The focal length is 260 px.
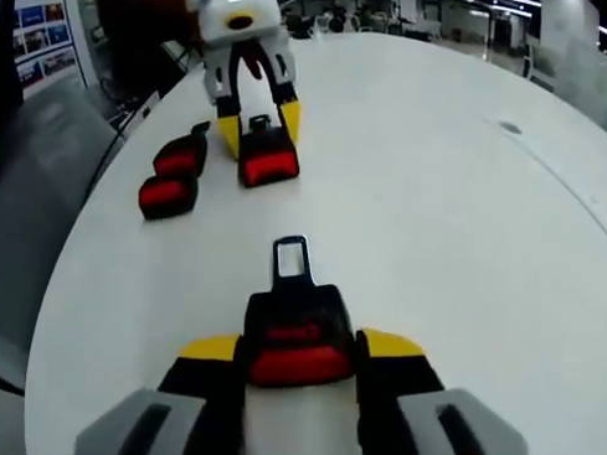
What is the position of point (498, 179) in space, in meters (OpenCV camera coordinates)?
(0.194, -0.046, 0.204)

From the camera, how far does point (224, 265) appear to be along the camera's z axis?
0.554 feet

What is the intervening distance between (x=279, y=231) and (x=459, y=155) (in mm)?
205

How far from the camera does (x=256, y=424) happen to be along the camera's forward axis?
0.323ft

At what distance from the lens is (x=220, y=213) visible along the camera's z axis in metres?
0.206

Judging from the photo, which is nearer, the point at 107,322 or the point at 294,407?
the point at 294,407

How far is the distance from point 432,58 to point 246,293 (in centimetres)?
83.3

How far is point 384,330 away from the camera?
12.8 cm

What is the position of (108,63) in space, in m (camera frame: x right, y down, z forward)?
(-1.732, -1.466, 1.504)

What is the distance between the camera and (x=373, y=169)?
22.7 centimetres

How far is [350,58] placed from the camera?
603 mm

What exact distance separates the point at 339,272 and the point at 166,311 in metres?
0.113

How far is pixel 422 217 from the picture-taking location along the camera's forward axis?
0.593 feet

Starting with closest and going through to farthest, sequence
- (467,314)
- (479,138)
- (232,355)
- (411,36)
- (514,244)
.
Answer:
(232,355)
(467,314)
(514,244)
(479,138)
(411,36)

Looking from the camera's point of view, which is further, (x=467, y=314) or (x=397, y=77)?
(x=397, y=77)

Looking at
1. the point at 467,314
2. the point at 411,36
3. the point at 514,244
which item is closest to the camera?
the point at 467,314

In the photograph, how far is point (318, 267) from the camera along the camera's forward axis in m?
0.161

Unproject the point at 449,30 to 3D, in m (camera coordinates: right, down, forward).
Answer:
(3.037, -3.930, 3.528)

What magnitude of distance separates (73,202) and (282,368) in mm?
363

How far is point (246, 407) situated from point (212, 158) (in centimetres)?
24.9

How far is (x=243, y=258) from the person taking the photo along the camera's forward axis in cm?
17.2

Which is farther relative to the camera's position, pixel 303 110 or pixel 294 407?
pixel 303 110

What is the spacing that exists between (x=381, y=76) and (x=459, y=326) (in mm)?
499
